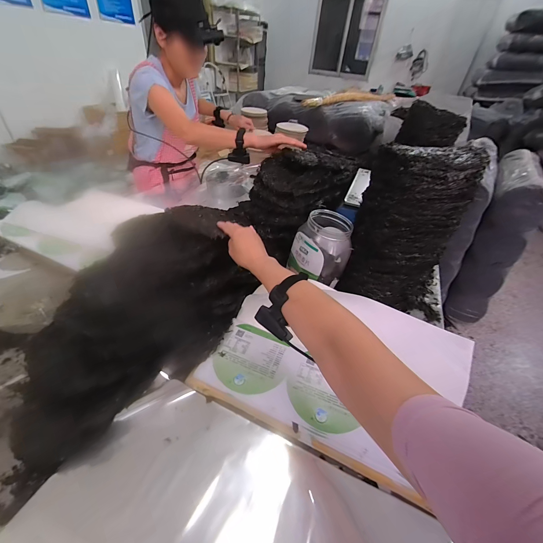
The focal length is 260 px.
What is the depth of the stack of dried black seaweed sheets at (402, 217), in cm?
59.3
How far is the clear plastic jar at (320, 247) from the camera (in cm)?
66.1
